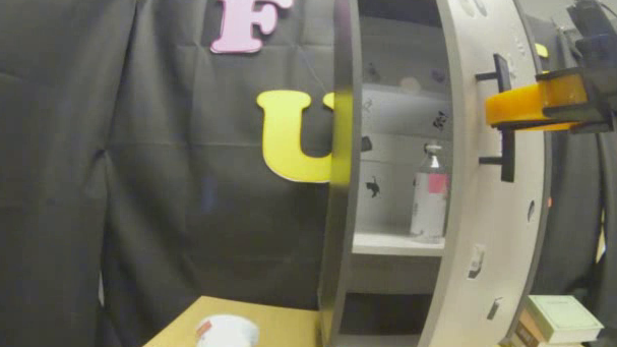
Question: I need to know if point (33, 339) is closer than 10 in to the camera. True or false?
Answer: false

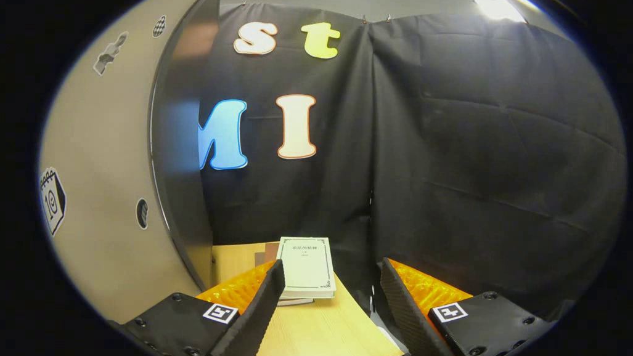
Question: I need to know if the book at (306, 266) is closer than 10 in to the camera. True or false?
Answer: false

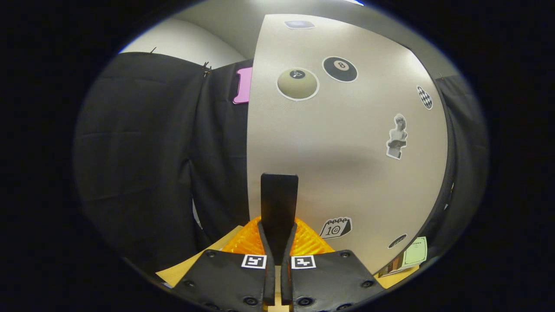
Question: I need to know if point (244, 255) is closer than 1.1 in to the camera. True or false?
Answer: false

